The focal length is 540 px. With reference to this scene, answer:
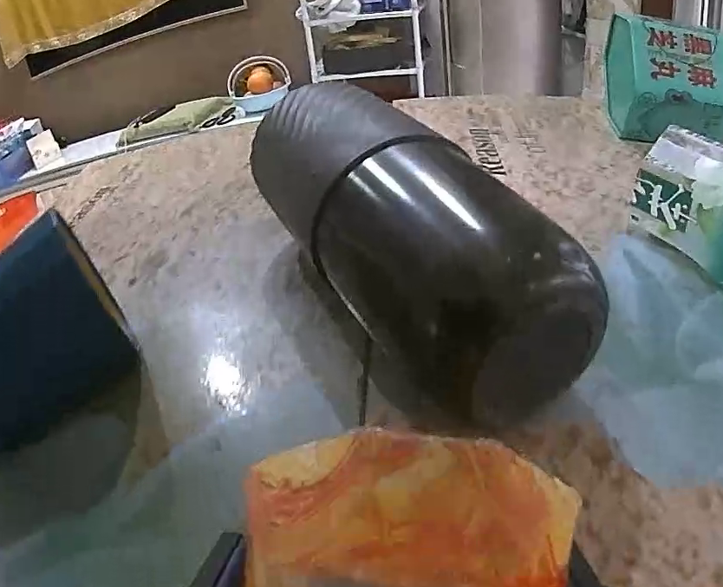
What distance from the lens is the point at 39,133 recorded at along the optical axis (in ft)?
6.323

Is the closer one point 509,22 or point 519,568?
point 519,568

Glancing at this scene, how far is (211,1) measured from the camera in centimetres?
169.5

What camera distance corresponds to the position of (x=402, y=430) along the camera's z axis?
172 mm

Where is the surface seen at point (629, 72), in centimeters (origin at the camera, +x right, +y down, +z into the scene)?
(18.3, -16.8, 32.3)

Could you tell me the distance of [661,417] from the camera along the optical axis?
159mm

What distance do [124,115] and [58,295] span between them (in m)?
2.161

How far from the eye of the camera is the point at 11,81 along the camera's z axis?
1.886 metres

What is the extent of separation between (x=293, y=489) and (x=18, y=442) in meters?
0.172

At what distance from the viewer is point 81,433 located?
0.639 feet

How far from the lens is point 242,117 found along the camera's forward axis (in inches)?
65.71

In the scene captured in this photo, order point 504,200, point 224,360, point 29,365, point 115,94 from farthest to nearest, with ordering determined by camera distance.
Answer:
point 115,94, point 224,360, point 29,365, point 504,200

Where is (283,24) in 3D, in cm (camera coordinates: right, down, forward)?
(-29.3, -99.7, 176.4)

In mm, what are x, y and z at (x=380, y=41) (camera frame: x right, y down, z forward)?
(41, -741, 1428)

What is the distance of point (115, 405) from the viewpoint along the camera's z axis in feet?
0.671

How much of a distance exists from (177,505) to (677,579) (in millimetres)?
159

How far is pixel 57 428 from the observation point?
19.9 cm

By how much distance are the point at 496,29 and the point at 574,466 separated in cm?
146.6

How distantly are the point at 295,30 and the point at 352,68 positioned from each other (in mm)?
485

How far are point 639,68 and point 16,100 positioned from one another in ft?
8.234

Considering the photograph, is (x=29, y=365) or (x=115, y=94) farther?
(x=115, y=94)

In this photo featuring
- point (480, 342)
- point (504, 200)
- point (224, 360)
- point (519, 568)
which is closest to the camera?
point (519, 568)

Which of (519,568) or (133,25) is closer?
(519,568)
